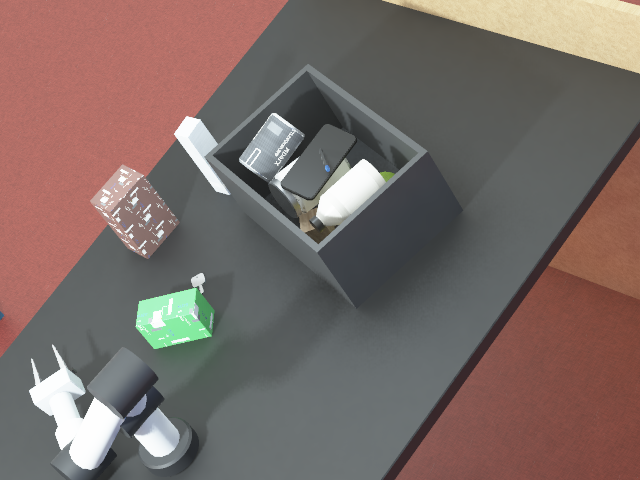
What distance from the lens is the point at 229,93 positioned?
4.09m

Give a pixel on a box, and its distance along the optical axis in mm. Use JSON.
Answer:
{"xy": [135, 211], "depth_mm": 3834}

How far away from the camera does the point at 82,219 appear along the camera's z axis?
542.2 cm

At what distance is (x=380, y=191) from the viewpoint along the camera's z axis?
3.50 metres

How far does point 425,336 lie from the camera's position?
137.53 inches

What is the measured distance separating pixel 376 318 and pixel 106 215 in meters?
0.60

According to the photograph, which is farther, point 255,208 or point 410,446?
point 255,208

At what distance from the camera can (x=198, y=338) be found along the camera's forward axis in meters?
3.71

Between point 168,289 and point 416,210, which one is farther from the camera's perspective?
point 168,289

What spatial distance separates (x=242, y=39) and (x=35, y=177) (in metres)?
0.68

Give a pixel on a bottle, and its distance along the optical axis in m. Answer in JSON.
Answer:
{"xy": [347, 195], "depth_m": 3.576}

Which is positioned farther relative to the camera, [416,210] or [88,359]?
[88,359]

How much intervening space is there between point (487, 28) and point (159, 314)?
83.2 centimetres

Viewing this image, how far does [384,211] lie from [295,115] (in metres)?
0.37

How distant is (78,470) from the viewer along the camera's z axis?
3535mm

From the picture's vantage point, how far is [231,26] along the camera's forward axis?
5.65m

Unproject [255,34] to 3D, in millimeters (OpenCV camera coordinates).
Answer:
(-176, -561, 5582)

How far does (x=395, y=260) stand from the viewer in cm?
359.5

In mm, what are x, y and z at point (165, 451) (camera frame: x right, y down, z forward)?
(-266, 364, 3523)
